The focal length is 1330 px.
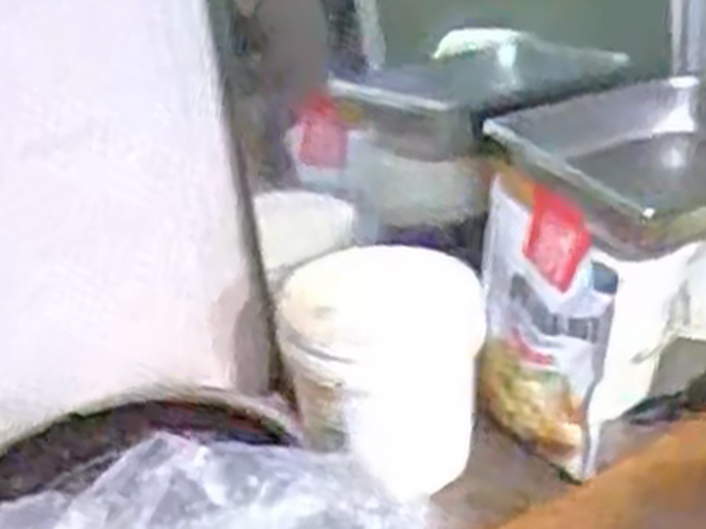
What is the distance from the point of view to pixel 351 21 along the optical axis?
7.768 ft

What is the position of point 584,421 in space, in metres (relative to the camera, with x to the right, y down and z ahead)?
(0.237, 0.161, 1.342)

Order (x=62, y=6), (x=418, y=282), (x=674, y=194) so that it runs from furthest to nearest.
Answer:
(x=674, y=194), (x=418, y=282), (x=62, y=6)

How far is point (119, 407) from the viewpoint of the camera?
1.369 meters

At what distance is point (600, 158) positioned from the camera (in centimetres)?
154.8

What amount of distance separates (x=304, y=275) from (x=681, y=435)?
0.435 m

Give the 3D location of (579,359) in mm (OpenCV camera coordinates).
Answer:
(226, 95, 1306)

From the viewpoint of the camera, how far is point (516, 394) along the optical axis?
4.500 feet

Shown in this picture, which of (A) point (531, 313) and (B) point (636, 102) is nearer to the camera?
(A) point (531, 313)

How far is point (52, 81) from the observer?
1.285 metres

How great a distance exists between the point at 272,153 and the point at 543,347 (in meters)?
0.492

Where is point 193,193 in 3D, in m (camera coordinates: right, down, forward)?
(-0.160, -0.072, 1.358)

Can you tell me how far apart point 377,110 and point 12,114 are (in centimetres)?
47.9

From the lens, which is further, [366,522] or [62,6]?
[62,6]

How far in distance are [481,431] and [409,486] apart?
4.46 inches

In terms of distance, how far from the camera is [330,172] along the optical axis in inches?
62.90

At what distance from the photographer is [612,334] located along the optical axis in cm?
132.3

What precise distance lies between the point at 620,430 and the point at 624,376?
64 millimetres

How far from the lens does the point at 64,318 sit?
53.85 inches

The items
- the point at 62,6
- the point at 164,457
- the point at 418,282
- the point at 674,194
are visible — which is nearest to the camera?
the point at 164,457

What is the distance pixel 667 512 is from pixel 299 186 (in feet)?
1.950

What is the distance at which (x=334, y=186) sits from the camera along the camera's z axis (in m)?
1.591
